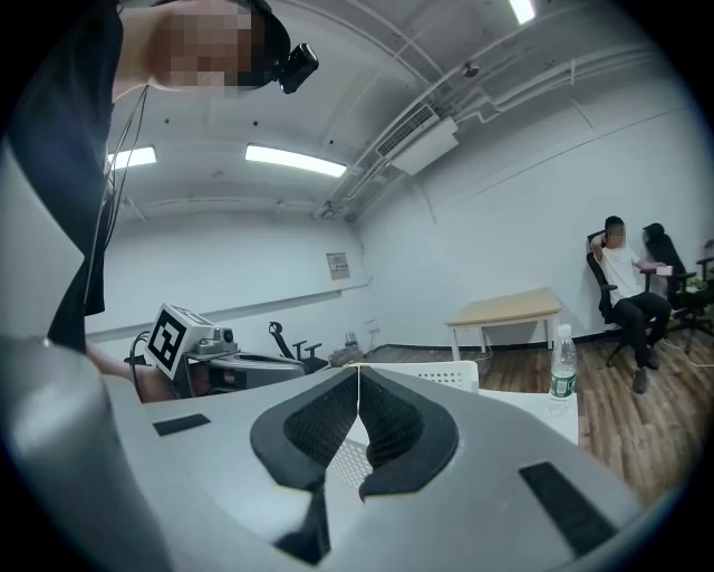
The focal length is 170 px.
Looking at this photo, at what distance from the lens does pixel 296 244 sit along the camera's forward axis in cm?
301.0

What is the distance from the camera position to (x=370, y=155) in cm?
240.2

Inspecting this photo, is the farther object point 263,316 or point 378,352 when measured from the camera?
point 378,352

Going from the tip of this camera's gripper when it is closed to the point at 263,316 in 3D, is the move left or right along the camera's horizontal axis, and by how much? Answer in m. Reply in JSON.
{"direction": "left", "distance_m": 1.522}

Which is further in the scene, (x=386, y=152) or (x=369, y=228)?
(x=369, y=228)

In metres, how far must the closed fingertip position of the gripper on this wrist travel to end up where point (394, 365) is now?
0.377

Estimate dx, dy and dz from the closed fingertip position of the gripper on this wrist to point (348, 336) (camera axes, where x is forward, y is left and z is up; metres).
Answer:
(3.138, 0.191, -0.957)

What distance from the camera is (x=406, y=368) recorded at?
0.407 m

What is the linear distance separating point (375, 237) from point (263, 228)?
7.133 ft

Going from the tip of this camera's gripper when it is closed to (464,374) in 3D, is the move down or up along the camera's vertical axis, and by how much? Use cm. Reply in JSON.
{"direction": "down", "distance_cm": 14.9}

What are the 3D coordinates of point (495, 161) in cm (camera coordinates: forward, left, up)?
(154.6, -179.7, 162.7)

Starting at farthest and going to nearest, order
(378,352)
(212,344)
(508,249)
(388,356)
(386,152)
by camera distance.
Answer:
1. (378,352)
2. (388,356)
3. (386,152)
4. (508,249)
5. (212,344)

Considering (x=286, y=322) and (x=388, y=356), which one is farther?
(x=388, y=356)

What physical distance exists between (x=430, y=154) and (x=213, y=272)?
3.636 m

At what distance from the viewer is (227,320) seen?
2163mm

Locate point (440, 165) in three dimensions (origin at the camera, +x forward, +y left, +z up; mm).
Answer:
(2165, -1270, 1867)

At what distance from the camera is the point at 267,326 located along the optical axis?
8.176 ft

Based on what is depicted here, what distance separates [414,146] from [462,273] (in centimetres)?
184.3

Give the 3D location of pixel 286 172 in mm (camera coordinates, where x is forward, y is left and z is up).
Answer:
(2288, 1158, 1806)

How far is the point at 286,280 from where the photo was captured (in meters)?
2.779

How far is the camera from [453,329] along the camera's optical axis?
1.465 meters

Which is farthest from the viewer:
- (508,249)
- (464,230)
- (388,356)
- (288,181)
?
(388,356)

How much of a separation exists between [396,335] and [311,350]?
185.5cm

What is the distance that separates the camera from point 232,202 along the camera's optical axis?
2.264 meters

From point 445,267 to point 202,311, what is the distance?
3.704m

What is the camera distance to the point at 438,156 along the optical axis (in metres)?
1.982

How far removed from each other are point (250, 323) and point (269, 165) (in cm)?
243.0
